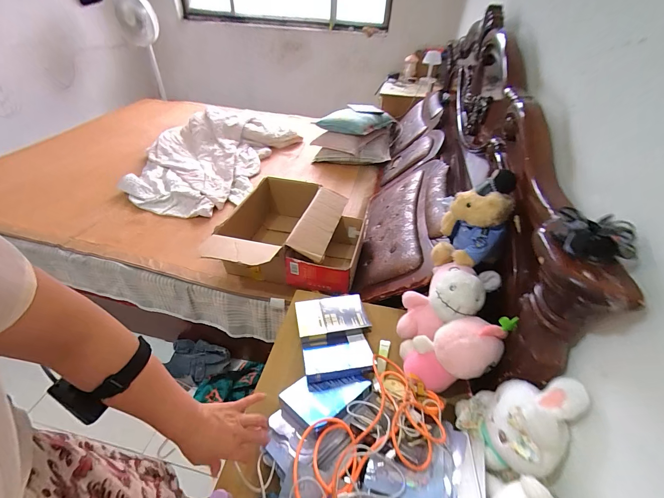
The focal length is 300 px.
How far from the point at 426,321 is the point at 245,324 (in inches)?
26.32

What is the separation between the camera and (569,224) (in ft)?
1.283

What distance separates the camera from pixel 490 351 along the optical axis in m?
0.558

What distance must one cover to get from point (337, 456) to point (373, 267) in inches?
21.42

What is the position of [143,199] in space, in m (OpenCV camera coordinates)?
(-0.859, -0.226, 1.381)

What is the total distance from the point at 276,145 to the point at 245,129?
209 millimetres

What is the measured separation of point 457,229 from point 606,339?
0.394 meters

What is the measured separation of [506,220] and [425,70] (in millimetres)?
2097

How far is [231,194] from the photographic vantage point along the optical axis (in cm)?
144.6

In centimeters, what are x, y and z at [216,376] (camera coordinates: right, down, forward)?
(-46.2, 50.9, 121.1)

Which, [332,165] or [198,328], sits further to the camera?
[332,165]

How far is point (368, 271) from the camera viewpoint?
972 mm

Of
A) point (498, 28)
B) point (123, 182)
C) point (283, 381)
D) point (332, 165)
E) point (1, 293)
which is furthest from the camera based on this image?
point (332, 165)

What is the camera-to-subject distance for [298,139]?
1.969 m

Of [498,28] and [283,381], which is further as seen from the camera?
[498,28]

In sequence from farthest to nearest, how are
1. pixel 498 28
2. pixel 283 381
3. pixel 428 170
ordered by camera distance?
pixel 428 170, pixel 498 28, pixel 283 381

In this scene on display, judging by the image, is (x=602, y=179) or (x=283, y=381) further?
(x=283, y=381)

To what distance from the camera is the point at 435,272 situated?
713mm

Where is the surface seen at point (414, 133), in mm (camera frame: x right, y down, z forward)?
(459, -639, 1684)

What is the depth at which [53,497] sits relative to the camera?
30.0 centimetres

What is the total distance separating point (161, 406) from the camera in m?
0.416

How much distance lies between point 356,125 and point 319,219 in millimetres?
855

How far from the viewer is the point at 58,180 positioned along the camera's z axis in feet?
5.304
